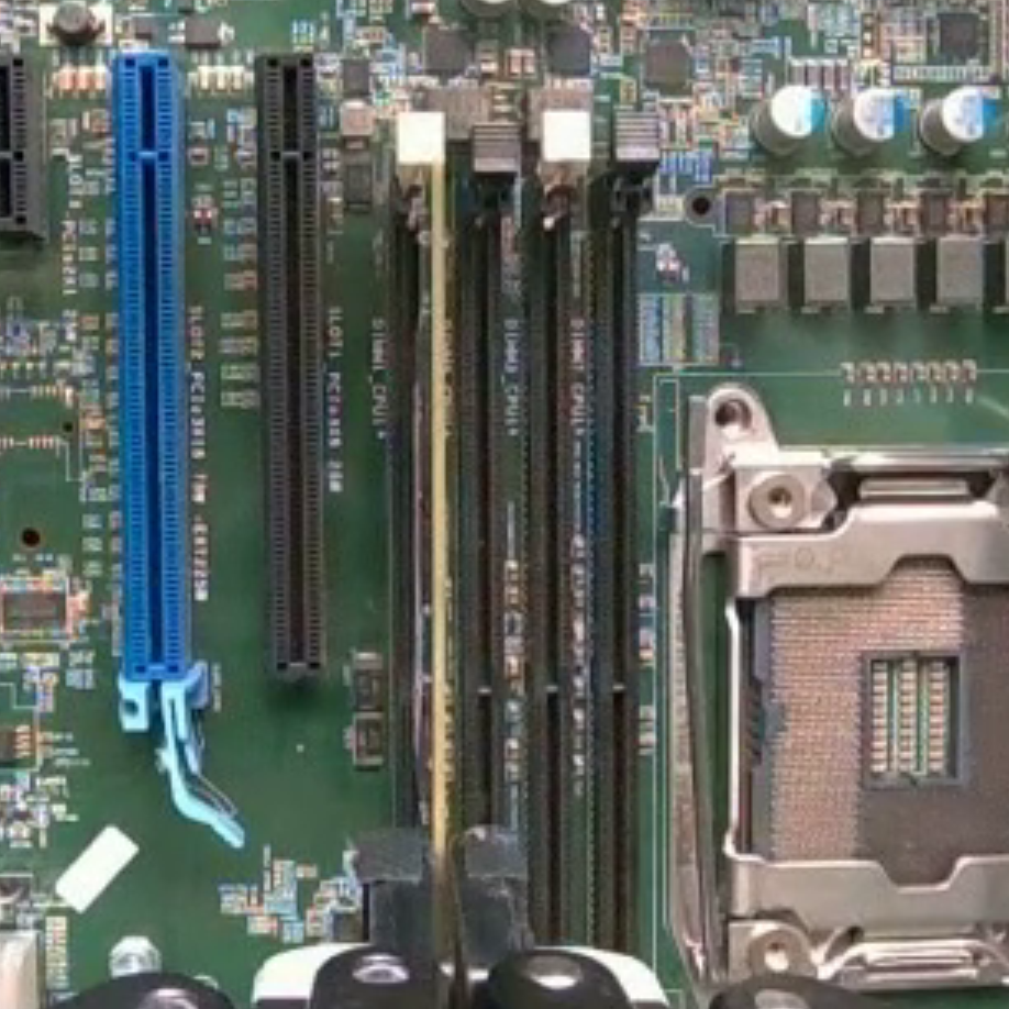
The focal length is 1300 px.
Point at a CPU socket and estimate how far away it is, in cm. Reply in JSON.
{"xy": [908, 644], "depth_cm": 20.0}
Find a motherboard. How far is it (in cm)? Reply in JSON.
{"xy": [344, 314], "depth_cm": 19.7}
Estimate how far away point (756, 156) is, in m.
0.20
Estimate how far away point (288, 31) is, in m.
0.20
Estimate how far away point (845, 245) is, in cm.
19.5
